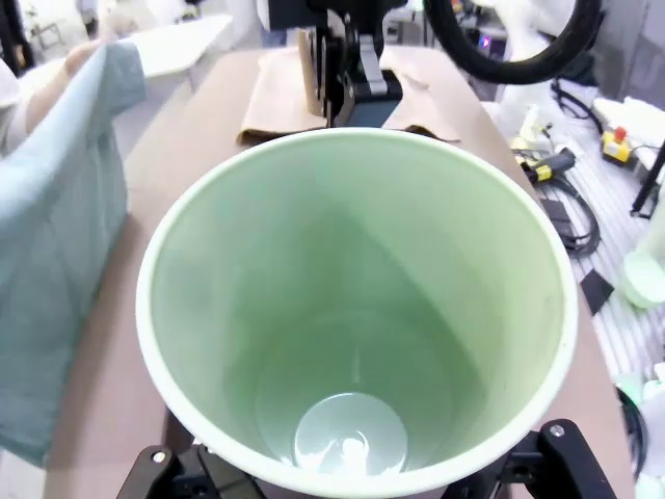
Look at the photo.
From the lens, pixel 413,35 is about 2229 mm away.
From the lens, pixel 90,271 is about 384 mm away.
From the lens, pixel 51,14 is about 3475 mm away.
